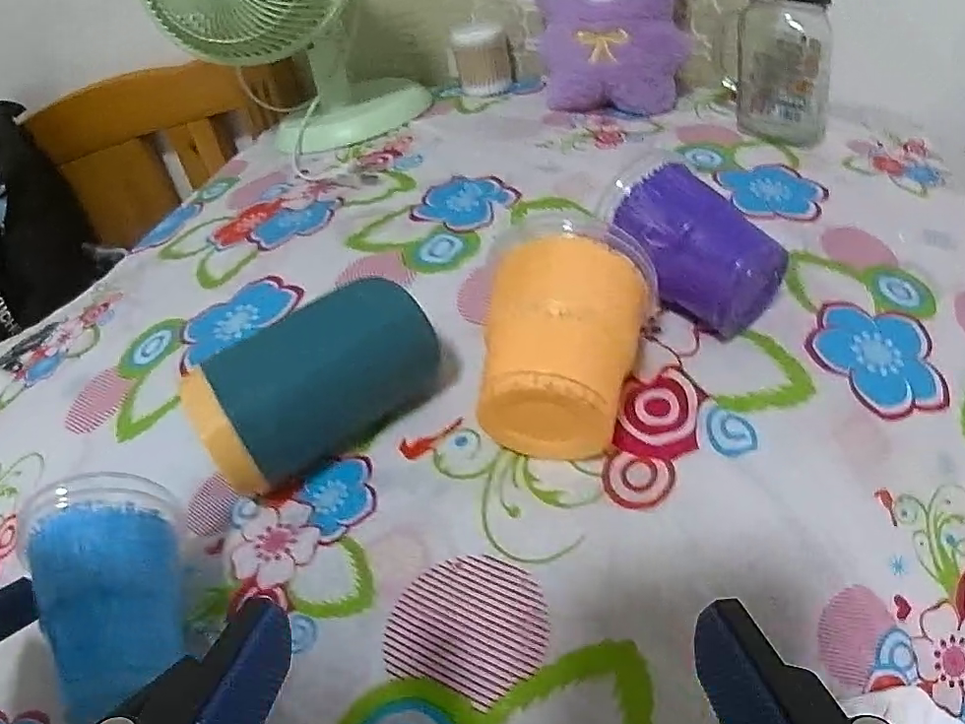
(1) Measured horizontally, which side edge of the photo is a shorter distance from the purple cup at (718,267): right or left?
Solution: right
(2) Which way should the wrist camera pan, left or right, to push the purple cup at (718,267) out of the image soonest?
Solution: left
